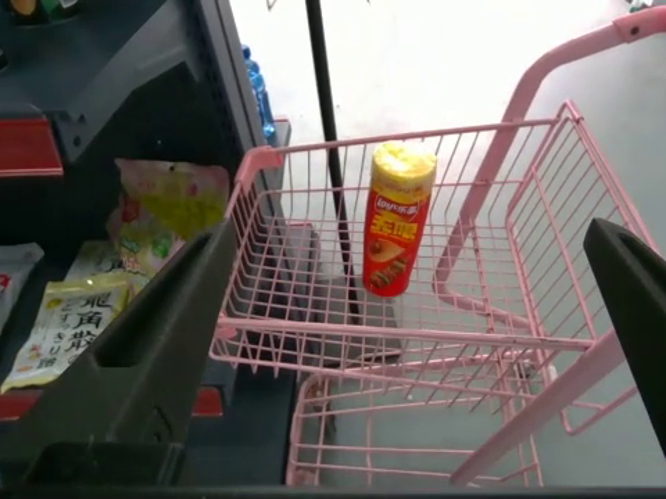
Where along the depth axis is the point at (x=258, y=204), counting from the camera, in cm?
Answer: 65.6 cm
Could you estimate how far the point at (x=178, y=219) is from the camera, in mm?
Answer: 669 mm
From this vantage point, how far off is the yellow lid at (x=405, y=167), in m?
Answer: 0.458 m
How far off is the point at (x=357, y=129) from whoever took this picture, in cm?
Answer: 203.1 cm
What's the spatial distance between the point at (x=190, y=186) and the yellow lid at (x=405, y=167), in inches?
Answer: 13.1 in
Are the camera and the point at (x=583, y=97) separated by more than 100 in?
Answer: No
